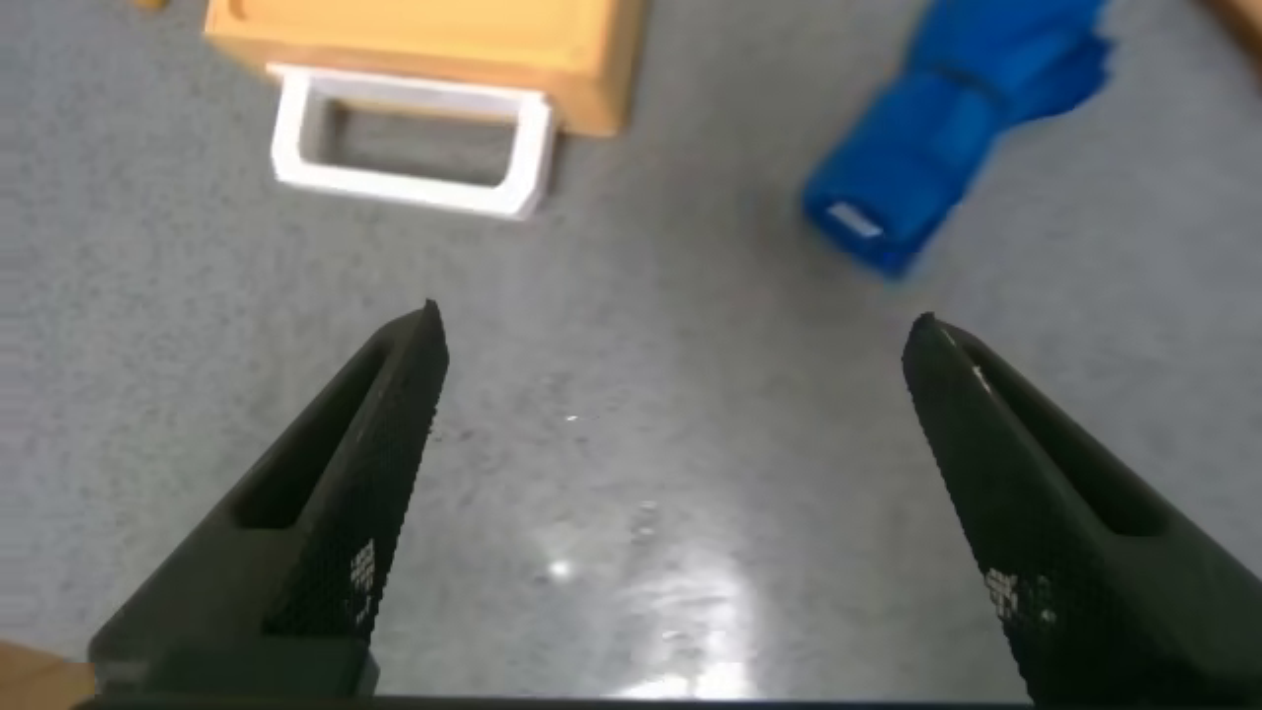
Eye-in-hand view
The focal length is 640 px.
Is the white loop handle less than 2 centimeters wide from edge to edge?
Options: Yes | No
No
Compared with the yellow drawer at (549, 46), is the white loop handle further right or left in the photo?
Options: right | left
left
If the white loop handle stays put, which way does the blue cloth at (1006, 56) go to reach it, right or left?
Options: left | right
left
